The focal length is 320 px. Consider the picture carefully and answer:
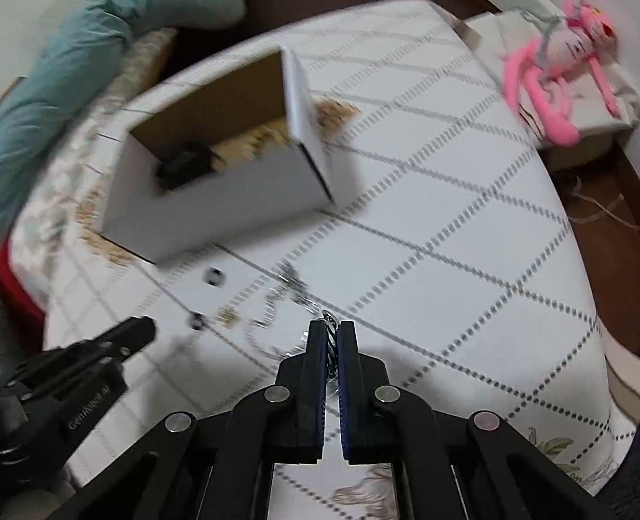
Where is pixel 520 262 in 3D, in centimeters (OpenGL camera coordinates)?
(12.5, -0.2, -17.1)

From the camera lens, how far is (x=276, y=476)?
0.561 ft

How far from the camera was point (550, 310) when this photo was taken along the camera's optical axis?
154mm

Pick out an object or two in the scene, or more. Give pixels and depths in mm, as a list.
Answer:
- pink plush toy [561,68]: 439 mm

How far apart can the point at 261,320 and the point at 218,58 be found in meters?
0.38

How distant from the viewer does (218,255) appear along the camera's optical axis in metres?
0.24

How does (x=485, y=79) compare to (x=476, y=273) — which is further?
(x=485, y=79)

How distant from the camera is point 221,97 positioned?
0.25 m

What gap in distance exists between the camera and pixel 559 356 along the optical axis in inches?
5.64

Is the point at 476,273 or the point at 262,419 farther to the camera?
the point at 476,273

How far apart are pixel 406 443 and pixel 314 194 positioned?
0.581 ft

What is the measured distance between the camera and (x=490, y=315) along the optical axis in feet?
0.55

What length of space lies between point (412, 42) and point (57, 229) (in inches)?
22.09

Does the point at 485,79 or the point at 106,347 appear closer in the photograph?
the point at 106,347

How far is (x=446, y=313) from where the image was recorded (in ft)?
0.58

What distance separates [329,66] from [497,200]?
222 millimetres

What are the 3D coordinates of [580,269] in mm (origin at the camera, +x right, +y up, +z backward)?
(166, -8, -154)

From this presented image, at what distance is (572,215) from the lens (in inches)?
21.43
